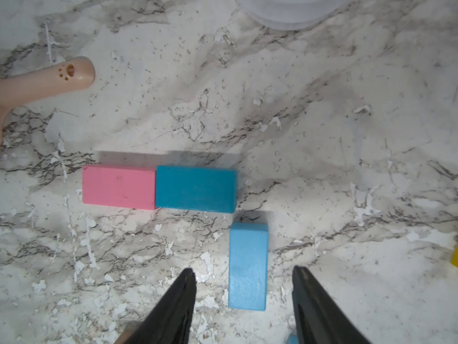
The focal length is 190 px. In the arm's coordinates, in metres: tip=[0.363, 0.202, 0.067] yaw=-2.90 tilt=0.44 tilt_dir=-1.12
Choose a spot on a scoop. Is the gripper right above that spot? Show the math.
Scoop: at (38, 79)
Where the gripper would land: (246, 244)
Gap right in the image ≈ -0.168 m
Gap up in the image ≈ 0.116 m
Image right, in the arm's axes = (cos(yaw), sin(yaw)) = (cos(-2.90), sin(-2.90)) = (-0.971, -0.239)
Image up, in the arm's axes = (-sin(yaw), cos(yaw)) = (0.239, -0.971)
Move = gap right × image right + gap up × image up = -0.168 × (-0.971, -0.239) + 0.116 × (0.239, -0.971) = (0.191, -0.072) m
Goal = tip + move = (0.363, 0.202) + (0.191, -0.072) = (0.554, 0.130) m
Length of the move = √(0.191² + (-0.072)²) = 0.204 m
Lined up (within 0.02 m)? 0.204 ≥ 0.02, so no
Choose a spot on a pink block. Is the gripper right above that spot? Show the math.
Pink block: at (117, 186)
Where the gripper would land: (246, 244)
Gap right in the image ≈ -0.099 m
Gap up in the image ≈ 0.037 m
Image right, in the arm's axes = (cos(yaw), sin(yaw)) = (cos(-2.90), sin(-2.90)) = (-0.971, -0.239)
Image up, in the arm's axes = (-sin(yaw), cos(yaw)) = (0.239, -0.971)
Move = gap right × image right + gap up × image up = -0.099 × (-0.971, -0.239) + 0.037 × (0.239, -0.971) = (0.105, -0.012) m
Goal = tip + move = (0.363, 0.202) + (0.105, -0.012) = (0.468, 0.190) m
Length of the move = √(0.105² + (-0.012)²) = 0.106 m
Lined up (within 0.02 m)? 0.106 ≥ 0.02, so no
